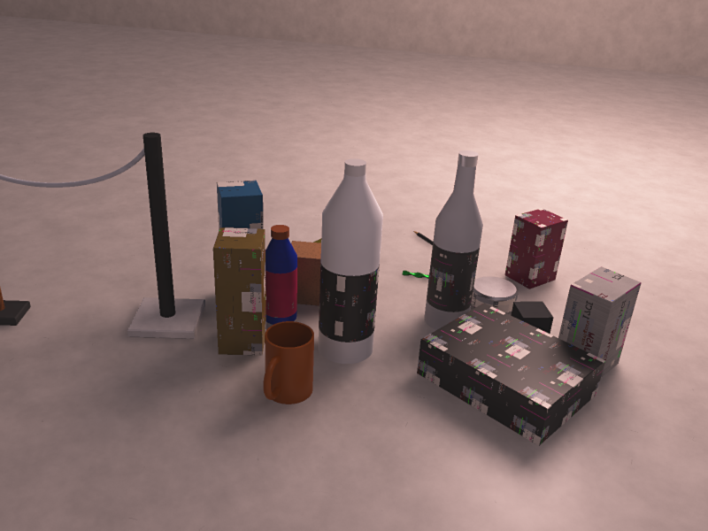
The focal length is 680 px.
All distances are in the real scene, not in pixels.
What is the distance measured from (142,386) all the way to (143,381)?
10 mm

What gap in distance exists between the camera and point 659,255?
1450 millimetres

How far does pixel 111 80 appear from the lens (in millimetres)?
2568

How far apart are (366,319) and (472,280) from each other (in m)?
0.203

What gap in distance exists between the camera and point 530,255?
1.263 metres

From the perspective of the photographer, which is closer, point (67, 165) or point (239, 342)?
point (239, 342)

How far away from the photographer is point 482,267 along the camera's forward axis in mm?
1356

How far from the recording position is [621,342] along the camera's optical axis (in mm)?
1055

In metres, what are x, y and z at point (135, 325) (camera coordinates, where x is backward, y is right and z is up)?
(-1.084, -0.349, -0.096)

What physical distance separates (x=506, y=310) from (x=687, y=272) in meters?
0.460

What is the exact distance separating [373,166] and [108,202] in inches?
27.51

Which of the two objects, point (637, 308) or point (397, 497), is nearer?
point (397, 497)

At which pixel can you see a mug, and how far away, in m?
(288, 362), 0.920 m

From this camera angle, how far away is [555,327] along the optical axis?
1.170 metres

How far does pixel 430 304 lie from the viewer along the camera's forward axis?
1137mm

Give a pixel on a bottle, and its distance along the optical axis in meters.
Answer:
[350,268], 0.968 meters

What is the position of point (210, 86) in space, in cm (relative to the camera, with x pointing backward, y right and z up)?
(-257.3, -54.7, 68.1)

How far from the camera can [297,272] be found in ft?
3.823

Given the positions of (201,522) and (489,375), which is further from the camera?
(489,375)

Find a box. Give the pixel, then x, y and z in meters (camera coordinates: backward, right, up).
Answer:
(535,248), at (-1.248, 0.336, 0.032)
